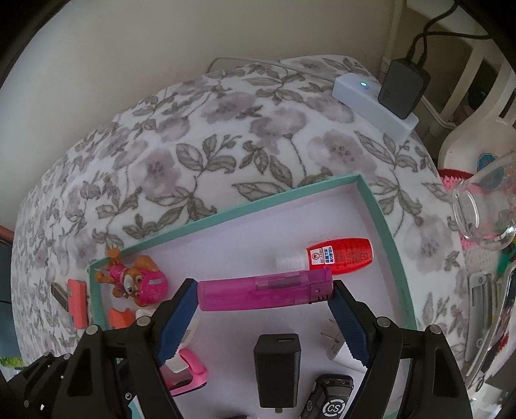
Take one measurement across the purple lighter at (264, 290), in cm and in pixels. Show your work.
Actual size ≈ 1.9 cm
Edge pixels: (263, 275), (267, 308)
Size in pixels = √((267 - 263)² + (308 - 275)²) = 33 px
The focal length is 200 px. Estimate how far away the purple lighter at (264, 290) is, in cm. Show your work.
Distance from the camera = focal length · actual size / size in pixels = 200 · 1.9 / 33 = 11.5 cm
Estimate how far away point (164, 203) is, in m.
0.198
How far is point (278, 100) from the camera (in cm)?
22.1
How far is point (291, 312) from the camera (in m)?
0.150
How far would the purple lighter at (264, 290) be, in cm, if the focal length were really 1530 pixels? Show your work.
Distance from the camera = focal length · actual size / size in pixels = 1530 · 1.9 / 33 = 88.1 cm
